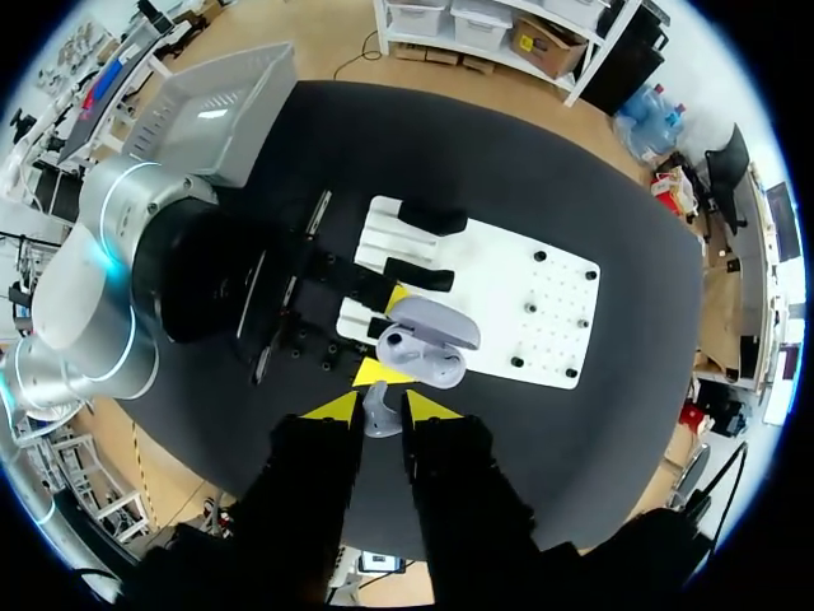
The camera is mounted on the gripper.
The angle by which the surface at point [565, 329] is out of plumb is 90°.
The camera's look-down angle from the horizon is 89°.
